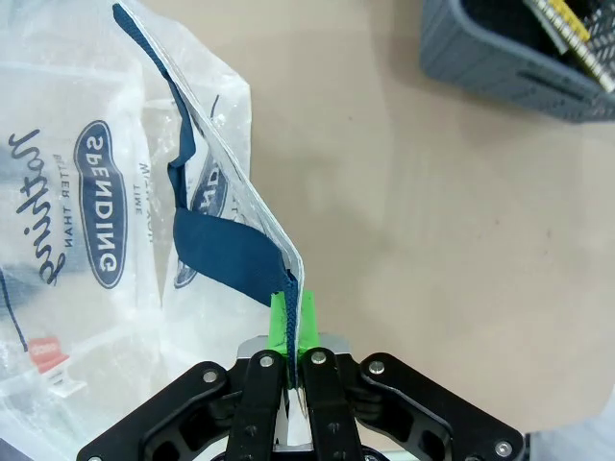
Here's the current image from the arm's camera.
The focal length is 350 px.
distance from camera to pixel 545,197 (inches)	13.9
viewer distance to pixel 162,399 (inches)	3.4
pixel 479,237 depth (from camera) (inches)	14.2
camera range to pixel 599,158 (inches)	13.6
